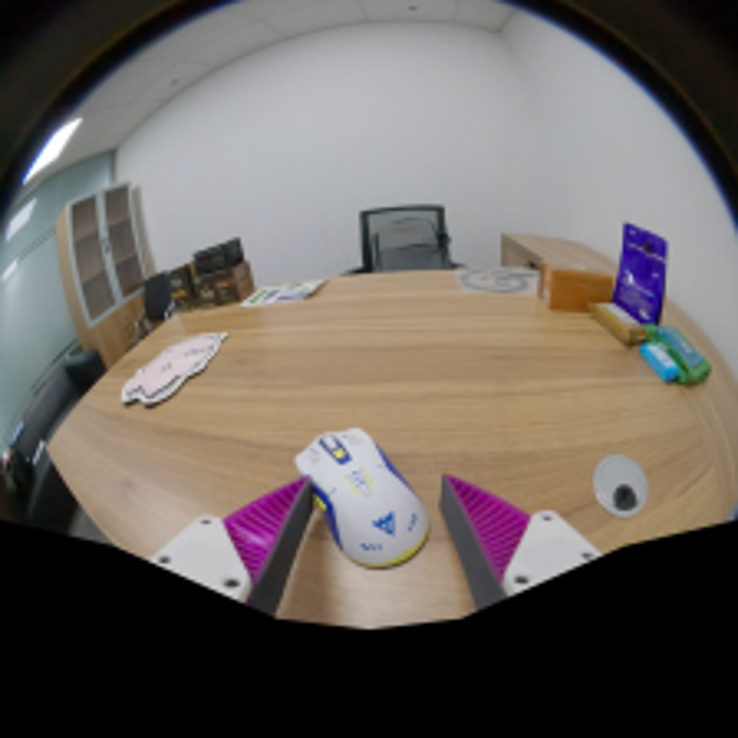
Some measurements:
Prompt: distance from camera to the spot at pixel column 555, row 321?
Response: 0.39 metres

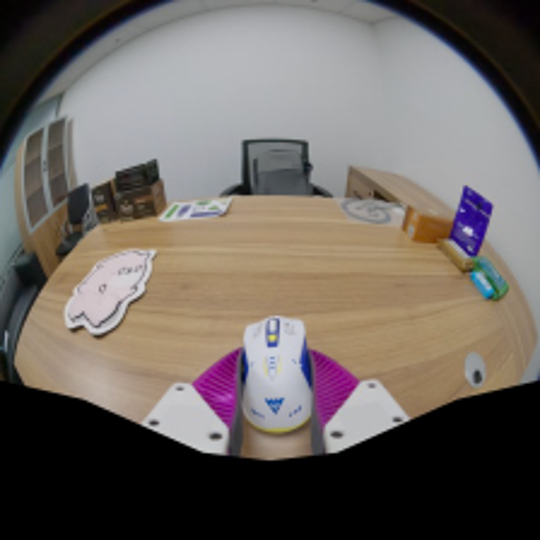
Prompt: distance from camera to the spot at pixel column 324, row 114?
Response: 1.24 metres

